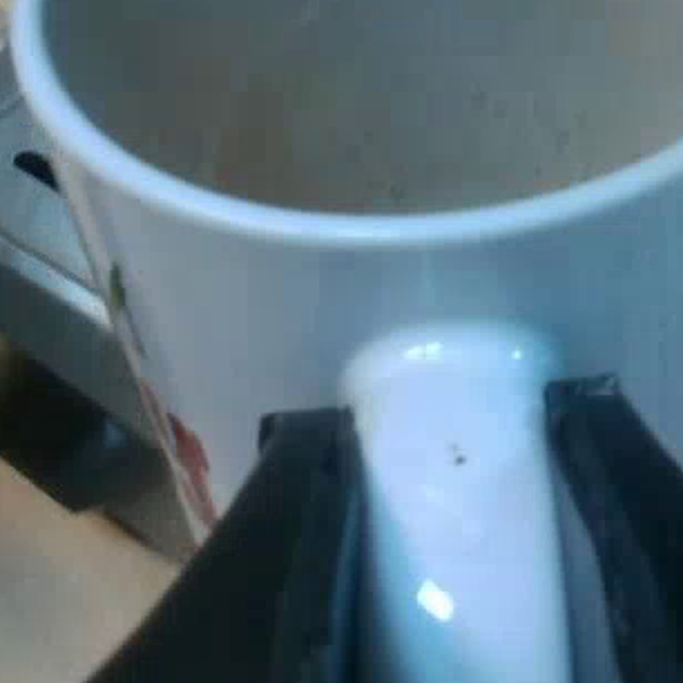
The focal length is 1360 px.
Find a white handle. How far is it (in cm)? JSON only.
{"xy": [463, 576], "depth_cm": 9.5}
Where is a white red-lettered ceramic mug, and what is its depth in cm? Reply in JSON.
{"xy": [418, 68], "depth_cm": 18.3}
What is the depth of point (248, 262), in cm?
11.7
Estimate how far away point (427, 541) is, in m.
0.098
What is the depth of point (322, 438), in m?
0.100
